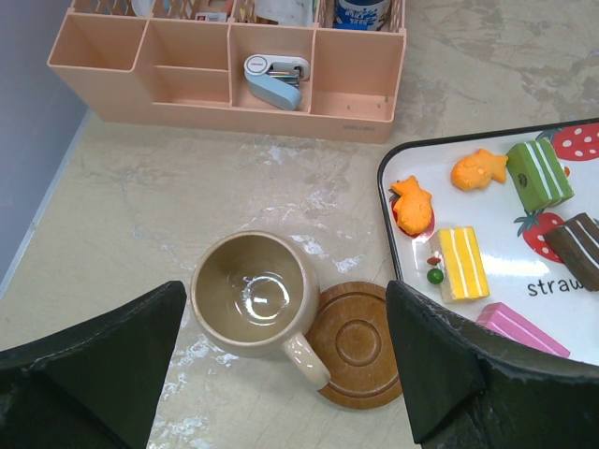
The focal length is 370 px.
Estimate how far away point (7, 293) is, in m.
0.36
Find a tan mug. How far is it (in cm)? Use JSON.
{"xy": [255, 284], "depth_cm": 34.1}
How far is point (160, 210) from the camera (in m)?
0.38
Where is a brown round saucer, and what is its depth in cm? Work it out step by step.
Pixel: (348, 336)
Edge pixels: (341, 284), (362, 408)
Apparent size = sqrt((362 - 341)^2 + (408 - 284)^2) = 126 px
Real size ≈ 10.6 cm
Distance = focal length * real size / apparent size = 370 * 10.6 / 126 = 31.1 cm
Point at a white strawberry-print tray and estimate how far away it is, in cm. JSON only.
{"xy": [529, 280], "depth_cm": 34.0}
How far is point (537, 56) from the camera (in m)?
0.42
